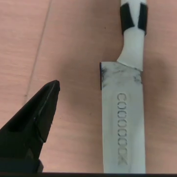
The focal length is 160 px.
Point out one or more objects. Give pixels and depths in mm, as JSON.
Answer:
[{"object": "knife", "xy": [124, 122], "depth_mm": 163}]

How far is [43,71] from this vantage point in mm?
202

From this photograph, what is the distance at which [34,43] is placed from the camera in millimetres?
213

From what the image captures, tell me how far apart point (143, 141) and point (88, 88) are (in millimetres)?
84

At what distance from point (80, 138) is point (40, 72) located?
0.09 metres

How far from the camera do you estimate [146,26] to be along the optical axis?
0.596 feet

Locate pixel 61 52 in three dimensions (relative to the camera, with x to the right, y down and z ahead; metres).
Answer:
(-0.033, -0.044, 0.205)

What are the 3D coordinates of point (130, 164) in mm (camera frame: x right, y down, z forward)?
(42, 75, 154)

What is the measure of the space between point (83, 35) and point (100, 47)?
0.087 ft

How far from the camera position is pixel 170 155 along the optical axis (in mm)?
161

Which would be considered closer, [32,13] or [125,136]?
[125,136]

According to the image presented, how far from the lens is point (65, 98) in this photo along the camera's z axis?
0.626 feet

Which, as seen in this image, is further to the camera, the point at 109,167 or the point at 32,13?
the point at 32,13

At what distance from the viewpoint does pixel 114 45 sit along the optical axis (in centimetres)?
19.9

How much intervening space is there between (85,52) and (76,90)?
4.9cm

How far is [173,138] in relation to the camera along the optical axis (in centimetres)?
16.5

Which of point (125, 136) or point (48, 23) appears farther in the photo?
point (48, 23)

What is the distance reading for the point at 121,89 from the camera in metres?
0.17
